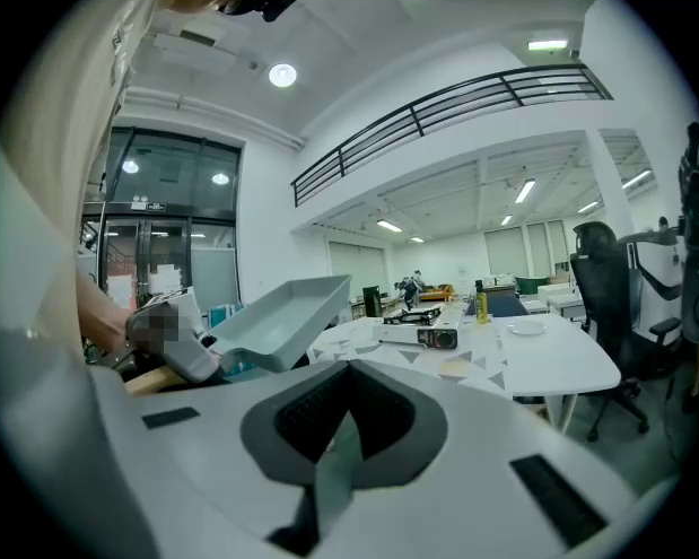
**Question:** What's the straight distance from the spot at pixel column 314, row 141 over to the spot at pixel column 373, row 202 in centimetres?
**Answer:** 226 cm

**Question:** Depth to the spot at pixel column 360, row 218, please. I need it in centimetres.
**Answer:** 407 cm

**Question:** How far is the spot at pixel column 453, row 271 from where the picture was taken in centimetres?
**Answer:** 522 cm

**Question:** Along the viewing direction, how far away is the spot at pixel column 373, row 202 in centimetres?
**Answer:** 313 cm

